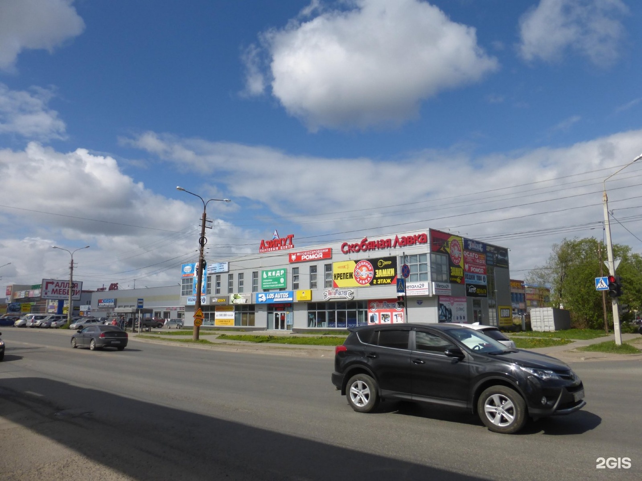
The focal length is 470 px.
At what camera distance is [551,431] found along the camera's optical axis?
7082 millimetres

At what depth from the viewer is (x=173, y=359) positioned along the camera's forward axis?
20594 mm

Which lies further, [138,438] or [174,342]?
[174,342]

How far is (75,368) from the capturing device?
53.8 ft

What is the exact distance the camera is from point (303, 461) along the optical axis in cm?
584

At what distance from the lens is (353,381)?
892 centimetres

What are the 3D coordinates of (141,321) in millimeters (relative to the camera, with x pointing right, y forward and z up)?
(-19708, 51719, -8914)

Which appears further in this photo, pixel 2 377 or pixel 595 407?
pixel 2 377

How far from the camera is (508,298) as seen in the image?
168ft

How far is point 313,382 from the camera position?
42.3ft

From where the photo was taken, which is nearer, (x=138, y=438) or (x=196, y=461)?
(x=196, y=461)

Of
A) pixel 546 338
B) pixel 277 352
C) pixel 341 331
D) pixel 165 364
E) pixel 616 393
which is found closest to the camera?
pixel 616 393

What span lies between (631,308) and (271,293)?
38524 millimetres

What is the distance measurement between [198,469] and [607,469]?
4.74 metres

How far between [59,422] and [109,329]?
60.8ft

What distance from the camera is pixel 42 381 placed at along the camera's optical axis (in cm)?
1322

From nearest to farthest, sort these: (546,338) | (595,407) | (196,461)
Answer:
(196,461) → (595,407) → (546,338)

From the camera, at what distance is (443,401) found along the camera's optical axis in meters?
7.61

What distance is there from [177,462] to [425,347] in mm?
4320

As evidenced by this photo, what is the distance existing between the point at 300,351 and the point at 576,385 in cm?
1885

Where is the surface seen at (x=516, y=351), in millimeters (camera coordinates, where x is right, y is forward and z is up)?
(3306, 7984, -1874)

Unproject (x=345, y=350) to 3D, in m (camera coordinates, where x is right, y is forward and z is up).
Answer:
(0.48, 9.15, -2.13)

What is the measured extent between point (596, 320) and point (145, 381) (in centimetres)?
4964
